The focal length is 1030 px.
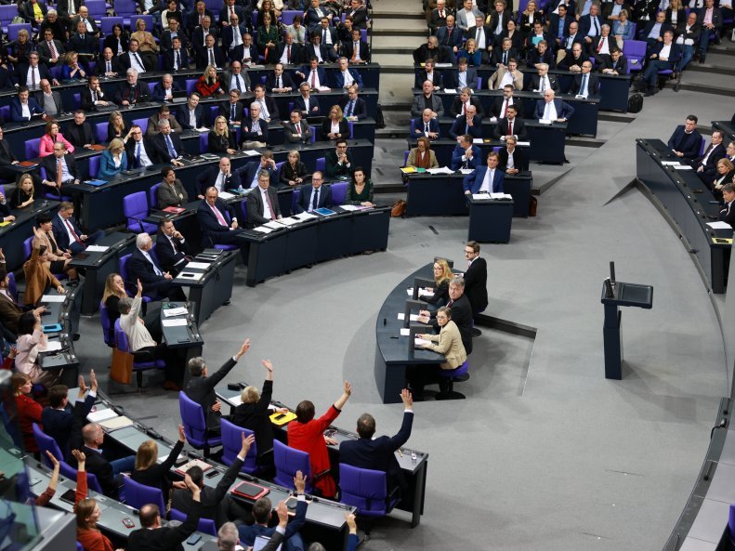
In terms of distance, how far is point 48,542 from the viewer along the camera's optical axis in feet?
17.0

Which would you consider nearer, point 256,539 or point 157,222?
point 256,539

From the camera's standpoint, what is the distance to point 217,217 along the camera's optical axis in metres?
15.0

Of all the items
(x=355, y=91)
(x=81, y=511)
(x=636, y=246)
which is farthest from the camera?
(x=355, y=91)

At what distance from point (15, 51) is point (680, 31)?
13805mm

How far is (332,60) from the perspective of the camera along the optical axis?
2136 cm

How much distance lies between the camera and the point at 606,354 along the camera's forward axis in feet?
39.7

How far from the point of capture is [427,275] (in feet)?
45.3

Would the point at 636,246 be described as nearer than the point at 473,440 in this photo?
No

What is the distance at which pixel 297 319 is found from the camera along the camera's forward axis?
13862 mm

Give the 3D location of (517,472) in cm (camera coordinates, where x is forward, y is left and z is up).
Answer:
(1042, -150, -198)

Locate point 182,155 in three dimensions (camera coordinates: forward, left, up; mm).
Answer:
(16938, 3048, 1976)

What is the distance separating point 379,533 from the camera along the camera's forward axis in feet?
31.0

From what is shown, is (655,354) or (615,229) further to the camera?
(615,229)

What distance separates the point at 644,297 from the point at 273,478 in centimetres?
476

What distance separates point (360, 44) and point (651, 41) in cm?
636

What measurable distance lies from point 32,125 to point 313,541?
1057cm

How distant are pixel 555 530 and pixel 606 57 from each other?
47.0ft

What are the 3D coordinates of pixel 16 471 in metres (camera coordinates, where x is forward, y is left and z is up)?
(4.98, 1.71, -0.95)

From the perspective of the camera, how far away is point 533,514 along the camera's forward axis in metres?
9.73

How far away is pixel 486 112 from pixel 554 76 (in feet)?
5.86

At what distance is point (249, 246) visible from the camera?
48.9 feet

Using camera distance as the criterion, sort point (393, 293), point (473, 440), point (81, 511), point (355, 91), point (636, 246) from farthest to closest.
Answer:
point (355, 91) → point (636, 246) → point (393, 293) → point (473, 440) → point (81, 511)
